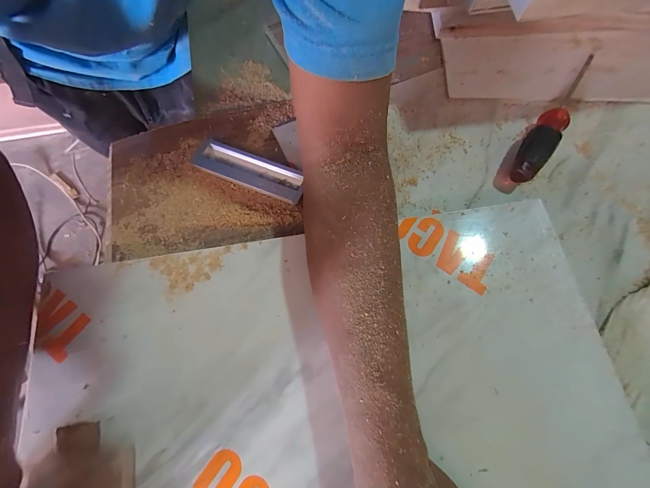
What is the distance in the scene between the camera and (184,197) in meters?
0.317

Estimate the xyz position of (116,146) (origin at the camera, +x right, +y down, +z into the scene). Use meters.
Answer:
(-0.259, -0.121, 0.350)

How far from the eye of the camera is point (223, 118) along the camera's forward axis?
13.85 inches

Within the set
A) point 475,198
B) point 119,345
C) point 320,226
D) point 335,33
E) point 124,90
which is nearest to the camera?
point 335,33

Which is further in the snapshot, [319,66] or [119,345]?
[119,345]

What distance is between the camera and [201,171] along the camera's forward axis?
1.066ft

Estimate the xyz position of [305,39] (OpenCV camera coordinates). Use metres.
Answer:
(-0.012, -0.132, 0.182)

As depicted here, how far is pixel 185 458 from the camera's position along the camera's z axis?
0.226 metres

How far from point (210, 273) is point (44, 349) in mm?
154

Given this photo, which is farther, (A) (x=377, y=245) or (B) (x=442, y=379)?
(B) (x=442, y=379)

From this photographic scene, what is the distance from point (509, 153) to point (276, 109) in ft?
0.958

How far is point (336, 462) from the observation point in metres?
0.224

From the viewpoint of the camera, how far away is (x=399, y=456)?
18.0 cm

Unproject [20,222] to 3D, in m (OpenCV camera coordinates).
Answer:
(-0.292, -0.020, 0.271)

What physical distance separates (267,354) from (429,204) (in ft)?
0.759

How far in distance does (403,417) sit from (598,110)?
0.492 m

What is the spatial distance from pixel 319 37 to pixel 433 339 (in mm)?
249

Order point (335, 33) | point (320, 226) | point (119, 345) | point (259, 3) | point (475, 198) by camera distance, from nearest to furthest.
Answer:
1. point (335, 33)
2. point (320, 226)
3. point (119, 345)
4. point (475, 198)
5. point (259, 3)

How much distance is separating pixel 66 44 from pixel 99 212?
4.026 feet

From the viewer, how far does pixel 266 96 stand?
36.5 centimetres

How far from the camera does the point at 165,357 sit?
0.251 metres

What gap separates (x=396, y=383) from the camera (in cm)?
19.3
